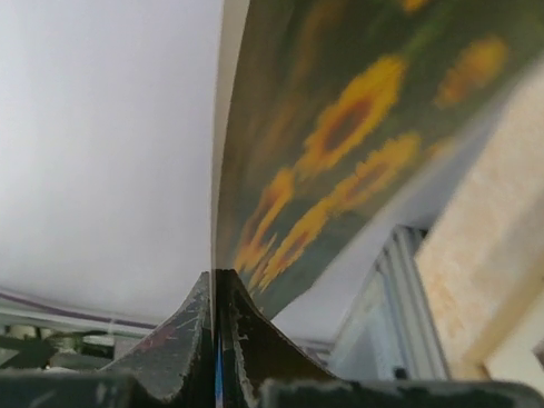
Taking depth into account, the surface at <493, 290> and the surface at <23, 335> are 68.2cm apart.
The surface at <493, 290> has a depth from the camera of 41.7cm.
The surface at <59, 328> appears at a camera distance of 72.9cm.
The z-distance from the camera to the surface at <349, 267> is 67.8cm.
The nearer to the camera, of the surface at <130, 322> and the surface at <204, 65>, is the surface at <204, 65>.
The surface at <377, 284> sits 64.4cm from the camera.
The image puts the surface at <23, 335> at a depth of 73.9cm.
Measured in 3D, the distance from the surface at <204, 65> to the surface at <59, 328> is 50.0cm.
